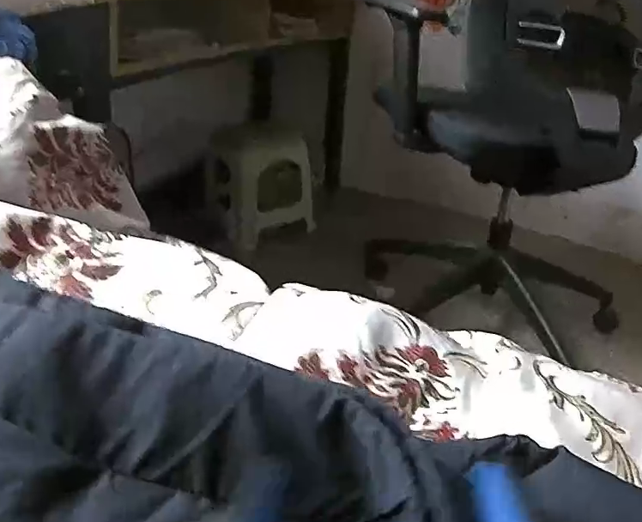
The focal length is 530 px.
farther from camera (the spot at pixel [627, 62] vs the spot at pixel [393, 190]): The spot at pixel [393, 190].
small stool position in the image: [269, 177]
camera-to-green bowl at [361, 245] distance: No green bowl visible.
the wooden desk at [221, 22] depth value: 108 cm.
the quilt at [479, 374] distance from lens: 37 cm.
office chair in view: Yes.
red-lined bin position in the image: Red-lined bin not found.
lens-to-spot at pixel [419, 136] distance: 93 cm.
